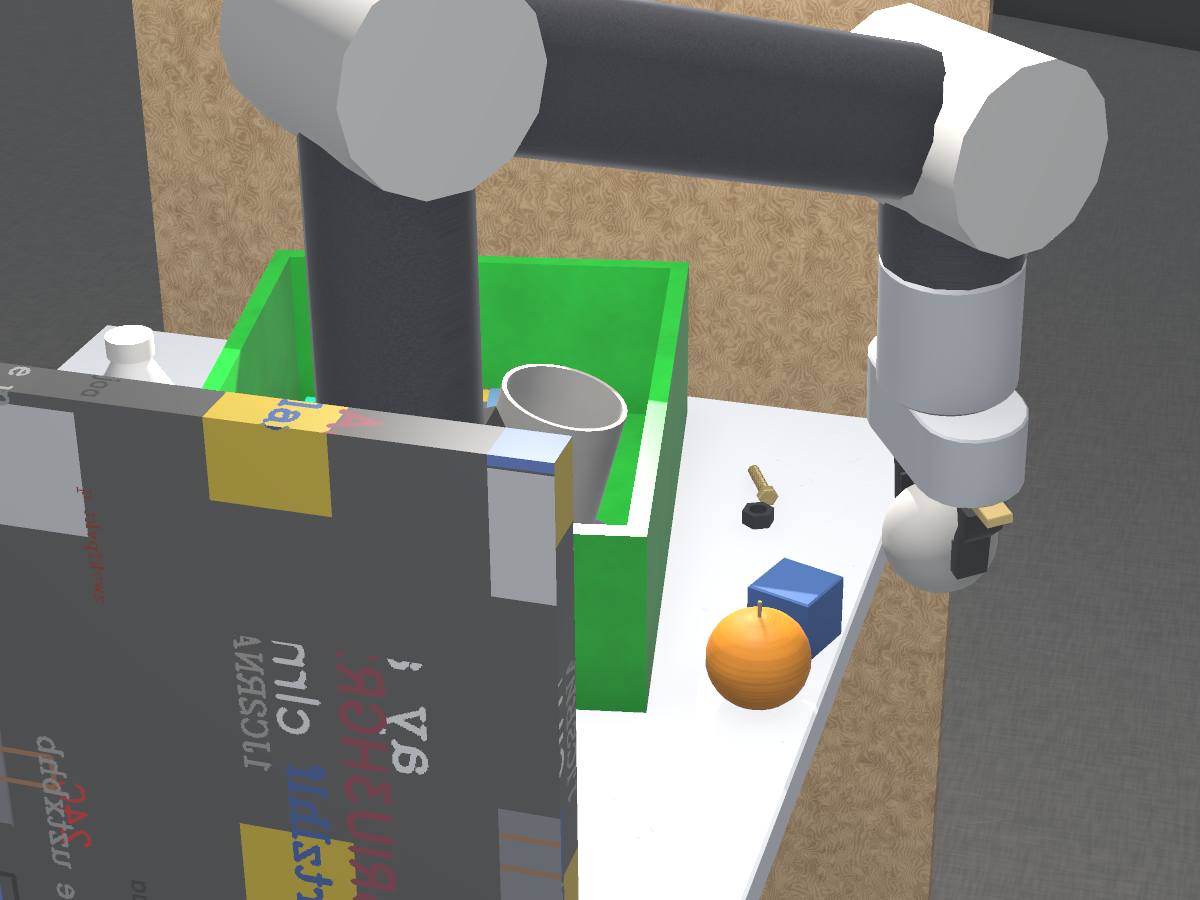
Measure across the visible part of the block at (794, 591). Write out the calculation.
Actual size ≈ 5.8 cm
Endpoints: (769, 570), (840, 629)
Size in the image = √((840 - 769)² + (629 - 570)²) = 92 px
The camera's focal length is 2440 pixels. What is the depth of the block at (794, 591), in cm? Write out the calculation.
Depth = focal length × actual size / size in the image = 2440 × 5.8 / 92 = 153.8 cm
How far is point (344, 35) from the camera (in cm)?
95.4
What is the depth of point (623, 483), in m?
1.694
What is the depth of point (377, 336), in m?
1.041
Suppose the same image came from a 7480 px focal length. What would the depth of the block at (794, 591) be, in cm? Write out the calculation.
Depth = focal length × actual size / size in the image = 7480 × 5.8 / 92 = 471.6 cm
